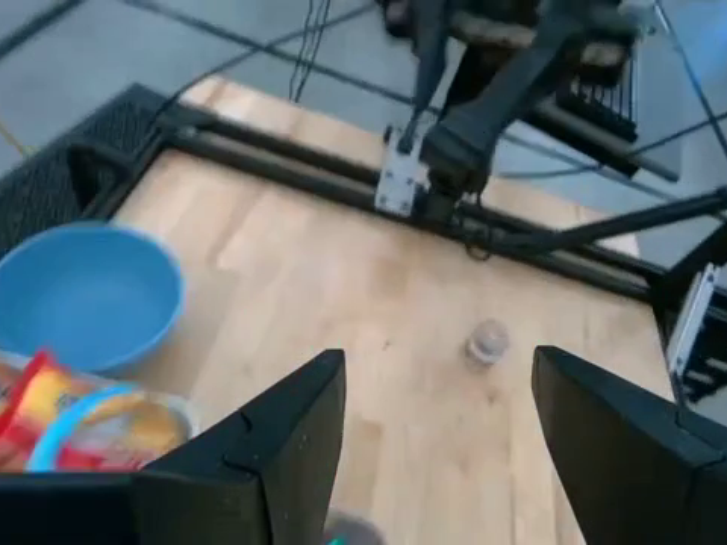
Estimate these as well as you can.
camera depth of the point at (718, 71): 3.65 m.
the point at (50, 438) camera distance: 0.28 m.
greater camera distance (the point at (97, 34), the point at (417, 485)): The point at (97, 34).
